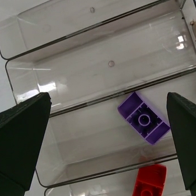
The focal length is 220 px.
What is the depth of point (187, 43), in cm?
28.1
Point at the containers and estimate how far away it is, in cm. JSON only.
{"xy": [75, 2], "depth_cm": 30.7}
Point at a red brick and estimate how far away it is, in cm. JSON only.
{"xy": [148, 190], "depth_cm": 24.8}
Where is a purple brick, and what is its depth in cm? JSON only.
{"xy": [143, 118], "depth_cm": 25.6}
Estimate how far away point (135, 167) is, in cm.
23.6
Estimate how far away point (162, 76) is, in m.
0.287
